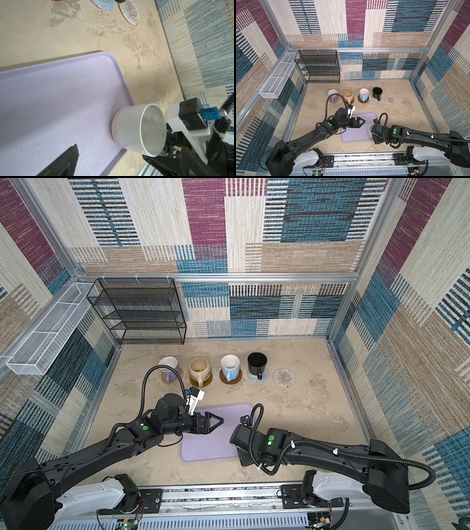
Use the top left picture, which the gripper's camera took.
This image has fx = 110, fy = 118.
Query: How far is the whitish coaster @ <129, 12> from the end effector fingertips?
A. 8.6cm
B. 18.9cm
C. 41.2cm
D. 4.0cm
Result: C. 41.2cm
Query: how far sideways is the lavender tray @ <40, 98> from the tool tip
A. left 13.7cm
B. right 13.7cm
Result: A. left 13.7cm
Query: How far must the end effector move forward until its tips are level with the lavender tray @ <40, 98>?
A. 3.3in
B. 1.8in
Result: A. 3.3in
